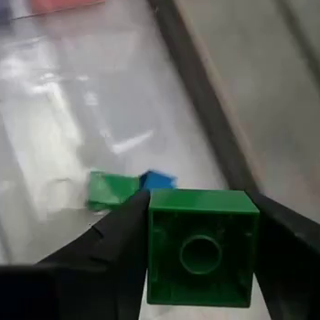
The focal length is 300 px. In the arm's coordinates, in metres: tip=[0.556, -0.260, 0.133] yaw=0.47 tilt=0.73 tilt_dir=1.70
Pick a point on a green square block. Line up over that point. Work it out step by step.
Green square block: pixel (202, 247)
Where the gripper would land: (192, 207)
Offset right in the picture ~ -0.003 m
Offset up in the picture ~ -0.014 m
Picture right, in the arm's axes = (cos(yaw), sin(yaw)) = (cos(0.47), sin(0.47)) = (0.892, 0.453)
Picture up, in the arm's axes = (-sin(yaw), cos(yaw)) = (-0.453, 0.892)
Move = offset right * picture right + offset up * picture up = -0.003 * (0.892, 0.453) + (-0.014) * (-0.453, 0.892) = (0.004, -0.014) m
Goal = tip + move = (0.556, -0.260) + (0.004, -0.014) = (0.560, -0.274) m
Length of the move = sqrt(0.004**2 + (-0.014)**2) = 0.015 m
Lined up before the move (within 0.02 m)? 0.015 < 0.02, so yes
